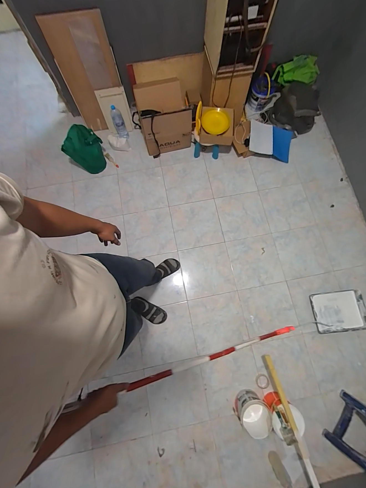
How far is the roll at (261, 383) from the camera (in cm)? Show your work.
Endpoints: (262, 373), (262, 390)
Real span ≈ 11.6 cm
Apparent span = 390 - 373 = 17 px
Focal length ≈ 200 px
Depth = focal length × real span / apparent span = 200 × 11.6 / 17 = 136.5 cm
